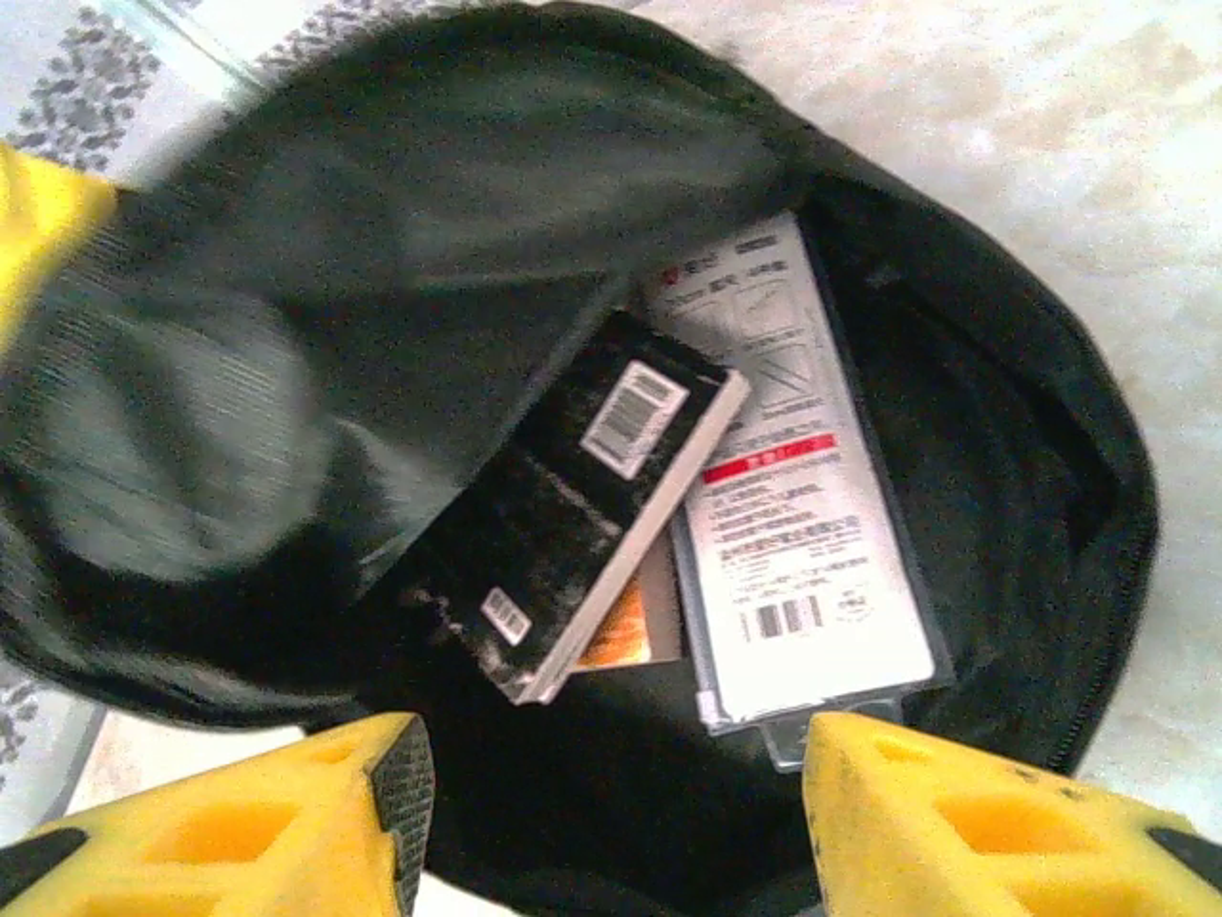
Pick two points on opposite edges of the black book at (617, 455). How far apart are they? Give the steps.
Actual span ≈ 14.7 cm
Edges: (464, 644), (701, 354)
Apparent span = √((701 - 464)² + (644 - 354)²) = 375 px
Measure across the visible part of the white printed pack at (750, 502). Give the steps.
Actual span ≈ 8.2 cm
Edges: (673, 528), (873, 463)
Apparent span = √((873 - 673)² + (528 - 463)²) = 210 px
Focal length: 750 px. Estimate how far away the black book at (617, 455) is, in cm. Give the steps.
Depth = focal length · actual span / apparent span = 750 · 14.7 / 375 = 29.4 cm
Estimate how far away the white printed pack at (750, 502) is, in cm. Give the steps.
Depth = focal length · actual span / apparent span = 750 · 8.2 / 210 = 29.3 cm
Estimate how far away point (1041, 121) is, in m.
0.327
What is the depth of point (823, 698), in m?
0.265
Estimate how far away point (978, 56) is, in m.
0.360
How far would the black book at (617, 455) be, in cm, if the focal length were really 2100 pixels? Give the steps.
Depth = focal length · actual span / apparent span = 2100 · 14.7 / 375 = 82.3 cm
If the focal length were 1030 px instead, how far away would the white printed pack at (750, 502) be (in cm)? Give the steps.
Depth = focal length · actual span / apparent span = 1030 · 8.2 / 210 = 40.2 cm
